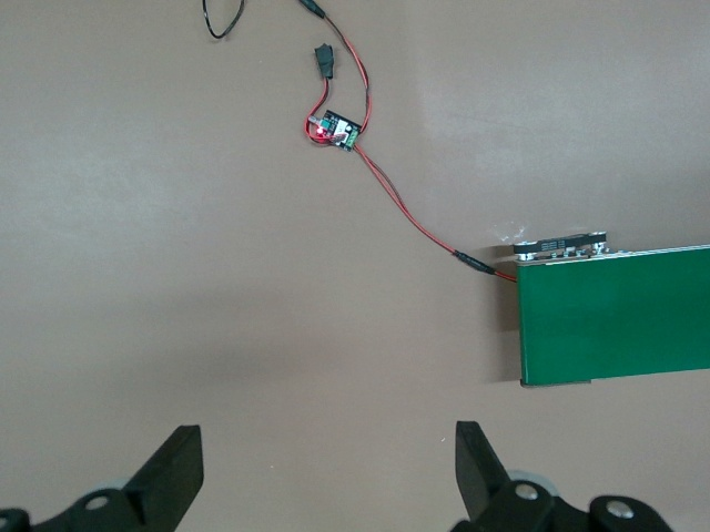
From the wrist camera's point of view, how high or low is the small circuit board at pixel (334, 126) relative to the gripper's aim? A rough figure will do. Up by 0.21m
What advance is still needed to bring the fingertips level with the small circuit board at pixel (334, 126)? A rough figure will do. About 0.39m
